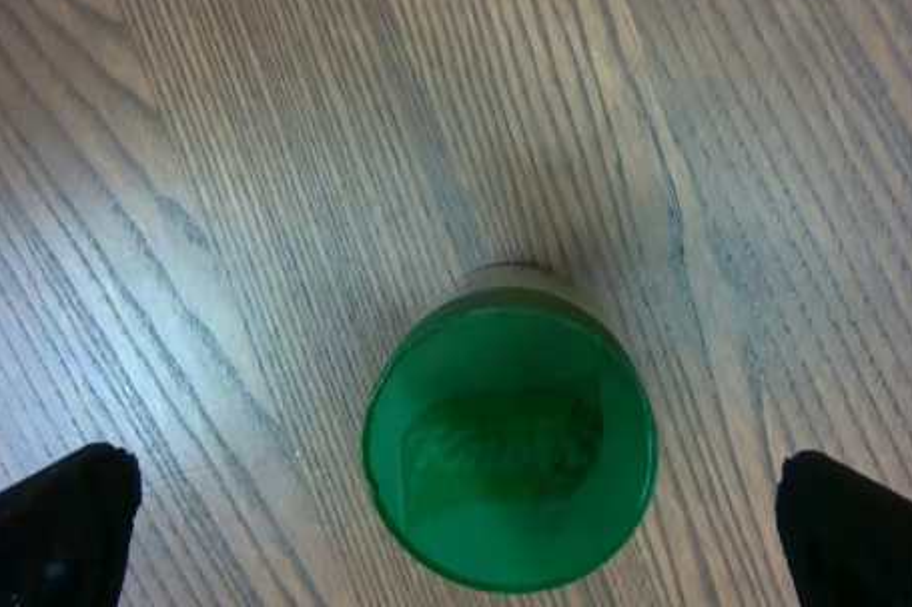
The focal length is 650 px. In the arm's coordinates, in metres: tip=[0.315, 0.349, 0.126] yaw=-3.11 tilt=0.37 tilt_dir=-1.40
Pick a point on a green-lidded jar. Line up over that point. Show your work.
Green-lidded jar: pixel (508, 423)
Spot straight below the gripper: (481, 391)
Offset right in the image ≈ 0.006 m
Offset up in the image ≈ -0.007 m
Image right, in the arm's axes = (cos(yaw), sin(yaw)) = (cos(-3.11), sin(-3.11)) = (-1.000, -0.032)
Image up, in the arm's axes = (-sin(yaw), cos(yaw)) = (0.032, -1.000)
Move = offset right * image right + offset up * image up = 0.006 * (-1.000, -0.032) + (-0.007) * (0.032, -1.000) = (-0.006, 0.007) m
Target = tip + move = (0.315, 0.349) + (-0.006, 0.007) = (0.309, 0.356) m
Length of the move = sqrt((-0.006)^2 + 0.007^2) = 0.009 m
Already lined up (within 0.02 m)? 0.009 < 0.02, so yes
